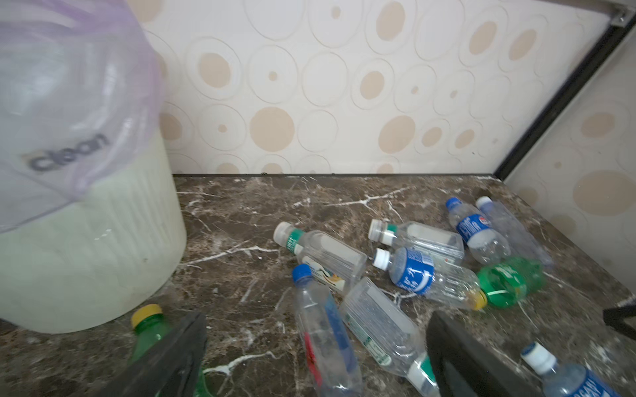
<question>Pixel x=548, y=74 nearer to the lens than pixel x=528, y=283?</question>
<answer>no</answer>
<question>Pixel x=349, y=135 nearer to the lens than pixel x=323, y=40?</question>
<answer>no</answer>
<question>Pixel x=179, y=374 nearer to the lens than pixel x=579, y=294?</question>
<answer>yes</answer>
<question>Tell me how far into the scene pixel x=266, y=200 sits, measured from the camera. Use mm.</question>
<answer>The camera is separated from pixel x=266, y=200 by 497 mm.</answer>
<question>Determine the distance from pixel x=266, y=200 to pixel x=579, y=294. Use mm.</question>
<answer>The vector from pixel x=266, y=200 to pixel x=579, y=294 has a length of 650 mm.</answer>
